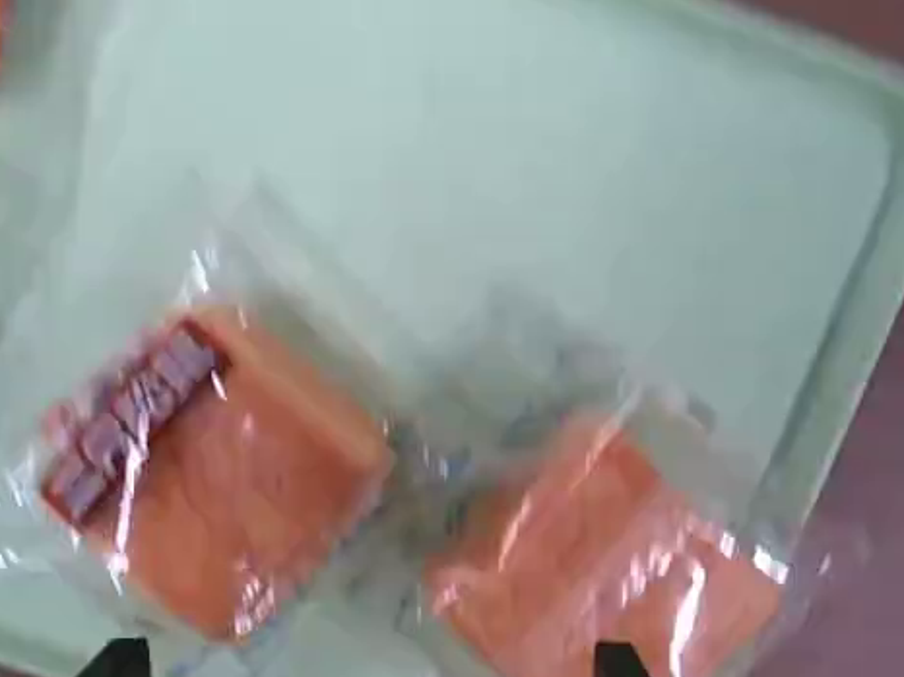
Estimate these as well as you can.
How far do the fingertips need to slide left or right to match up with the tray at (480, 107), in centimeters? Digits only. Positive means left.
-2.6
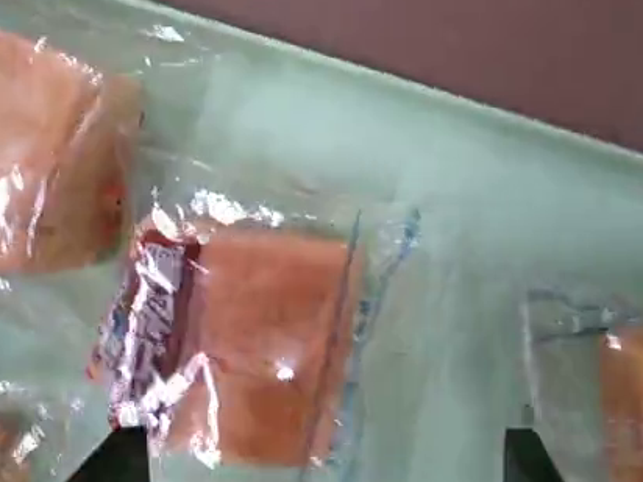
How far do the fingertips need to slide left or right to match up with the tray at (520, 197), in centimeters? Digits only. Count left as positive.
-6.5
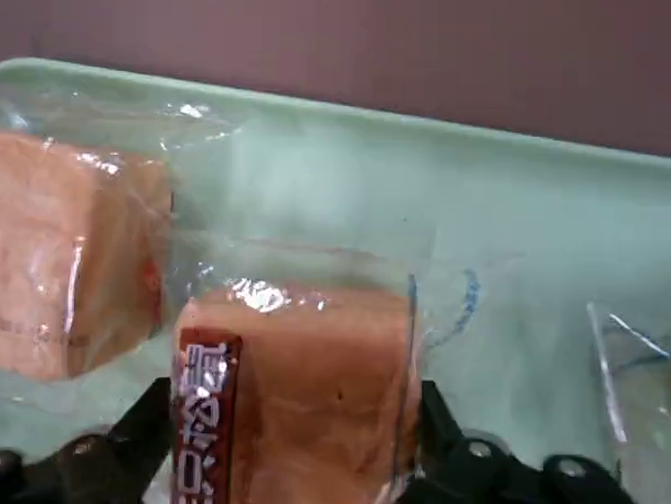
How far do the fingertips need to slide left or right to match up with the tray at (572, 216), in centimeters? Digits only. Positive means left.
-9.6
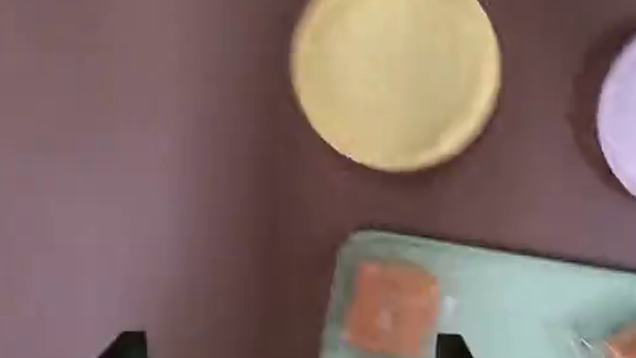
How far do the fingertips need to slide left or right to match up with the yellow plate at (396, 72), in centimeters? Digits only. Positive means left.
-7.3
